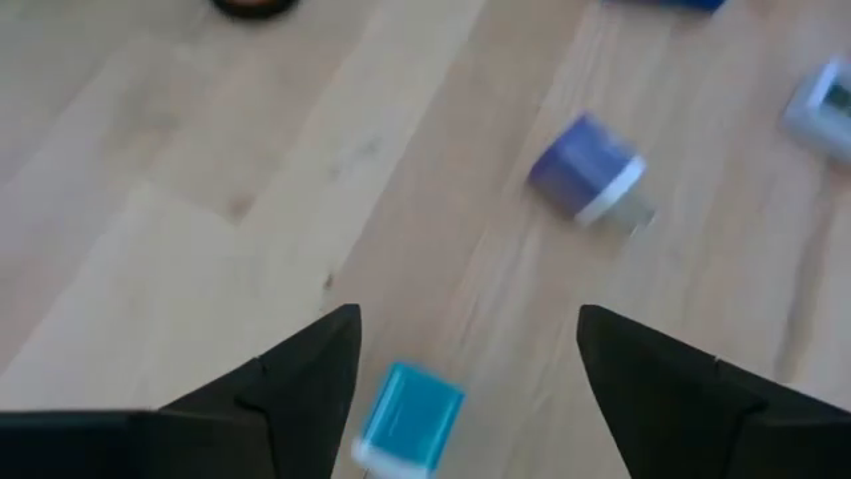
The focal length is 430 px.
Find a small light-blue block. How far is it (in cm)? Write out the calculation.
Location: (411, 419)
Edges: (369, 412), (446, 443)
Size in the image = sqrt((446 - 369)**2 + (443 - 412)**2) = 83 px
Real size ~ 2.7 cm
Distance from the camera = focal length * real size / size in the image = 430 * 2.7 / 83 = 14.0 cm
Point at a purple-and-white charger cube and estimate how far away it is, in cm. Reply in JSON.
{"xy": [585, 169], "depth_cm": 16.4}
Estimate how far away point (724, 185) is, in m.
0.204
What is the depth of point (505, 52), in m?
0.212
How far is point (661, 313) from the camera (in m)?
0.187
